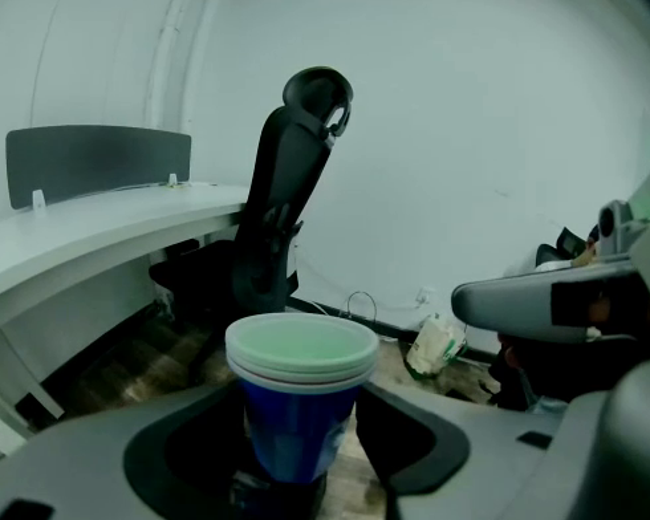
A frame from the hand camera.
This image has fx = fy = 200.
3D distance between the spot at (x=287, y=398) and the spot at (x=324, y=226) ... 111 cm
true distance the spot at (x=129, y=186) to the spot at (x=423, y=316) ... 169 cm
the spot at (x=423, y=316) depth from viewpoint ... 121 cm
